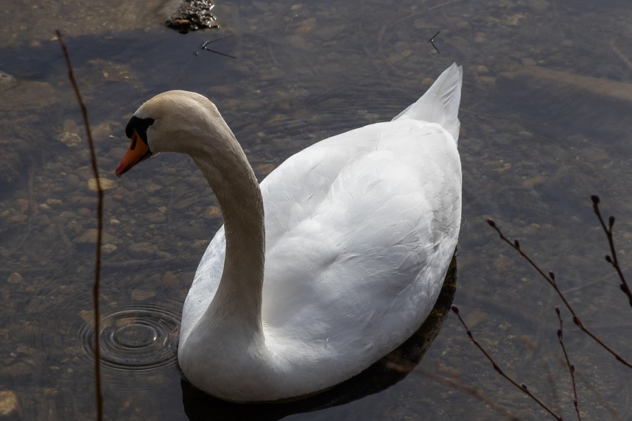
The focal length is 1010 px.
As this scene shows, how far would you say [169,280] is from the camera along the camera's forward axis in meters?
6.68

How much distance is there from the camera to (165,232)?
7062 mm

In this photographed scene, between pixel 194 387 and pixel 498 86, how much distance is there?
4.02 metres

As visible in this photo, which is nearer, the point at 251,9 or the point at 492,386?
the point at 492,386

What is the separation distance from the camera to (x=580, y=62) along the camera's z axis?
8865mm

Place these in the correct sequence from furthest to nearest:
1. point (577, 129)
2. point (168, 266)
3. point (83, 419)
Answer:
1. point (577, 129)
2. point (168, 266)
3. point (83, 419)

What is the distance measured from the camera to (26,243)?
6.86 metres

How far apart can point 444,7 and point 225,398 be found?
5092 millimetres

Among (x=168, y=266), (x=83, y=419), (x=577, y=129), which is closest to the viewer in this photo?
(x=83, y=419)

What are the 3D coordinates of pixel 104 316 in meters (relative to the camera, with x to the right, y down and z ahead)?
(-1.35, 0.67, 6.34)

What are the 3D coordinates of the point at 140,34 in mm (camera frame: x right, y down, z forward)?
(-1605, -1606, 9143)

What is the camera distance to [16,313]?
250 inches

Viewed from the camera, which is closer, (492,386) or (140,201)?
(492,386)

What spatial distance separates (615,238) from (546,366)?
156 centimetres

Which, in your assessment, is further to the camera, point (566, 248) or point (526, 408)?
point (566, 248)

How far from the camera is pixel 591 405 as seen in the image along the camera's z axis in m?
5.93

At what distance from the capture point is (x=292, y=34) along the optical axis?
9117 millimetres

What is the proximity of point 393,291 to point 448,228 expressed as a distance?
827 millimetres

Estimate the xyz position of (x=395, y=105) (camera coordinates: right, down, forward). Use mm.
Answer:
(657, -872, 8387)

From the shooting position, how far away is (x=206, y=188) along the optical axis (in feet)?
24.7

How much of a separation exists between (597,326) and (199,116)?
3022 mm

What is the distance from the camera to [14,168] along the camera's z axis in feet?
24.8

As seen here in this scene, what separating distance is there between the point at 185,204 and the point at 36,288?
50.9 inches
